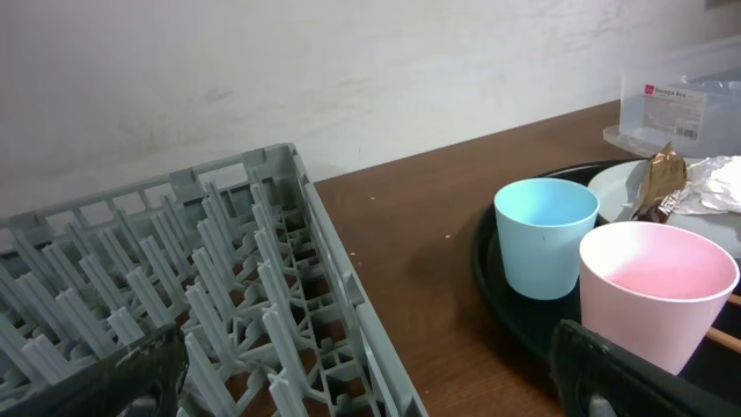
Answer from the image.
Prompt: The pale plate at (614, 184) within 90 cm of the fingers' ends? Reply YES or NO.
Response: YES

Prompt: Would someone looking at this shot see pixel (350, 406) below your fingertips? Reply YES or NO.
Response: YES

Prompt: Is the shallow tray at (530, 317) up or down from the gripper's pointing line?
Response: down

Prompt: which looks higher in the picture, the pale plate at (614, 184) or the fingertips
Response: the pale plate at (614, 184)

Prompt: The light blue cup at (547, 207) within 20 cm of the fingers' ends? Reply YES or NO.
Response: NO

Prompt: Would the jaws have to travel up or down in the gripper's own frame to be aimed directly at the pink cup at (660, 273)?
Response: down

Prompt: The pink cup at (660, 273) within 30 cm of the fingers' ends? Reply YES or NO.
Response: YES

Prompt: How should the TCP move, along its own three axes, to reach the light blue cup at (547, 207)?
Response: right 15.3 cm, down 7.0 cm and forward 22.3 cm

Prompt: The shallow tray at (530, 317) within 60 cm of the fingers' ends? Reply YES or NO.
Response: YES

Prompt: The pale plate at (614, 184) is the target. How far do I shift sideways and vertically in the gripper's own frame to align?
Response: right 28.0 cm and down 9.1 cm

